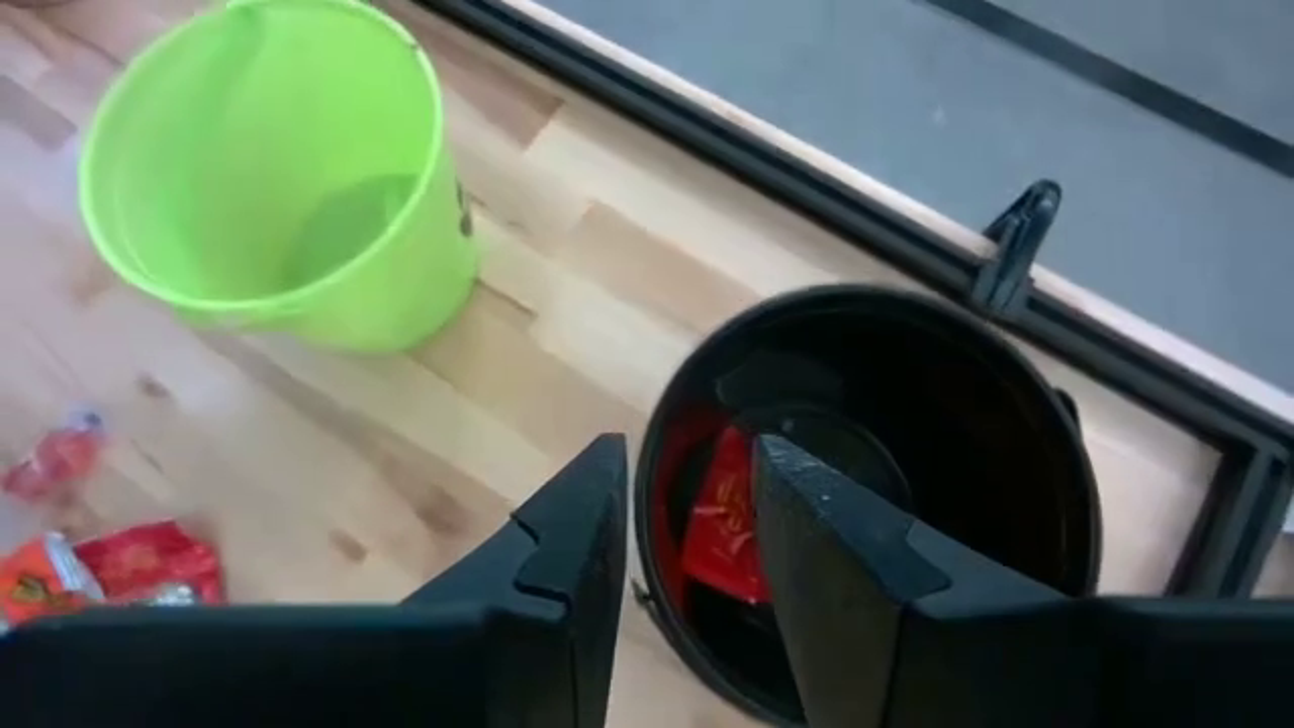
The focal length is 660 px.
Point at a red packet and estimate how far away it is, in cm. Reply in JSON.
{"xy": [150, 557], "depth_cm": 31.9}
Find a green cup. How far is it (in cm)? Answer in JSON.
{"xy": [275, 209], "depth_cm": 35.5}
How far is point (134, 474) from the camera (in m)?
0.339
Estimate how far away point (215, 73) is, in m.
0.294
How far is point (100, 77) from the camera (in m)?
0.414
